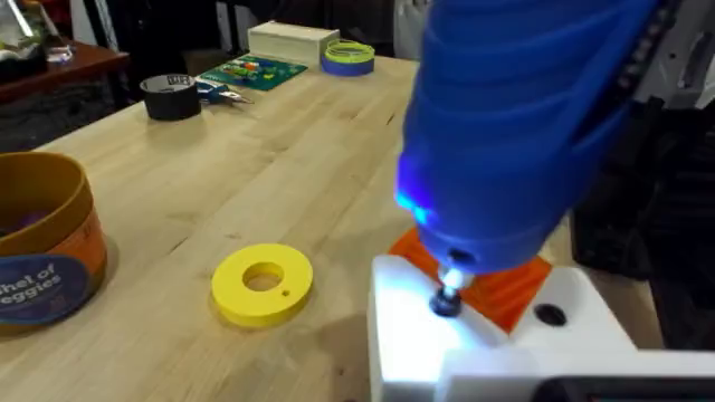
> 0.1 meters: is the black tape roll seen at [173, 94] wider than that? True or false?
False
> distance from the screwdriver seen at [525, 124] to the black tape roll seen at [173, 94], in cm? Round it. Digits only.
65
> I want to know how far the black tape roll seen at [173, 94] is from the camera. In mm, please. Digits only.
641
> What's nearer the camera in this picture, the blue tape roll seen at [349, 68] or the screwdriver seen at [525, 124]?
screwdriver
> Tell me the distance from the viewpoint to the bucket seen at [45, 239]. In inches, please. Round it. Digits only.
12
